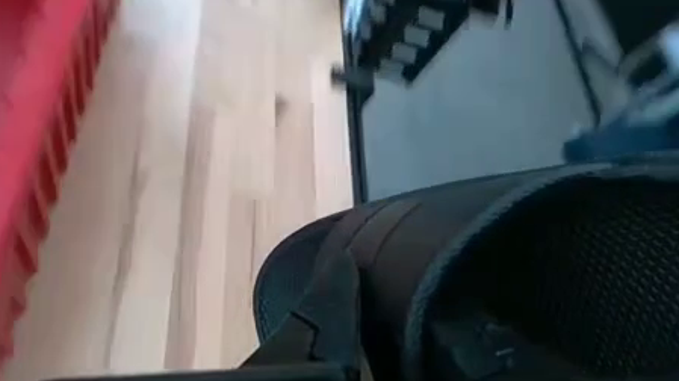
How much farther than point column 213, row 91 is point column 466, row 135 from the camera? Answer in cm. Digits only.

139.3

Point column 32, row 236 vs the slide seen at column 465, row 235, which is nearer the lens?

slide seen at column 465, row 235

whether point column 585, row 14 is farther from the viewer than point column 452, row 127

Yes

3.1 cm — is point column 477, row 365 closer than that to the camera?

No

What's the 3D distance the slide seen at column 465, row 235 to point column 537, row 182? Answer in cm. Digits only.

1.8

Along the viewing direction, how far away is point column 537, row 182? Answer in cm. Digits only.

8.7

